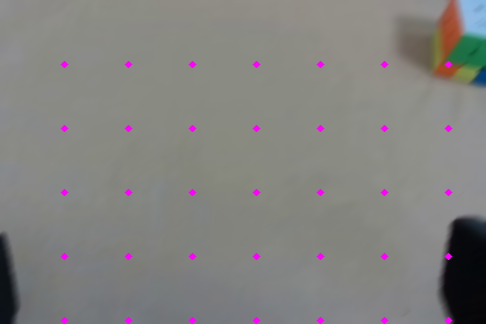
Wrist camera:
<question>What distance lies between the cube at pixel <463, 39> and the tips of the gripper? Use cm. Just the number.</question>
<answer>40</answer>
